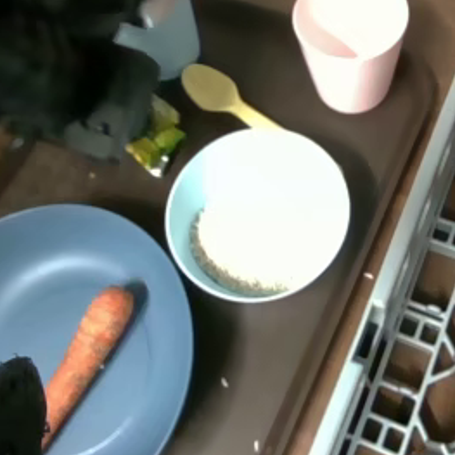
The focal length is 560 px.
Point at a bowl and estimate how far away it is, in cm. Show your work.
Position in the image: (265, 177)
Edge pixels: (166, 215), (348, 215)
Span in pixels = 348 − 166 = 182 px
True span ≈ 12.0 cm
Depth = focal length × true span / span in pixels = 560 × 12.0 / 182 = 36.9 cm
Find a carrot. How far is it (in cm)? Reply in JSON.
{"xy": [102, 324], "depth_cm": 36.4}
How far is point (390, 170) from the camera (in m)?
0.414
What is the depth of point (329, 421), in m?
0.262
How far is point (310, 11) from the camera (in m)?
0.388
